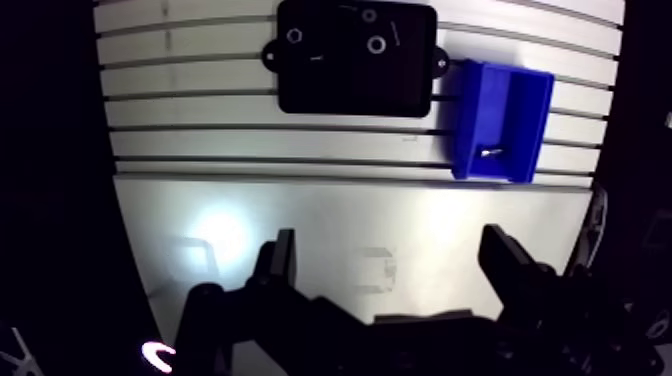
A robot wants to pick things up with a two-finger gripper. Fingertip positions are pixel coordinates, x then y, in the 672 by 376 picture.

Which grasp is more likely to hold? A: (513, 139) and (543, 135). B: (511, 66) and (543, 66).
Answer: A

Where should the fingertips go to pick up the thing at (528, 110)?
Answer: [[451, 124], [483, 129]]

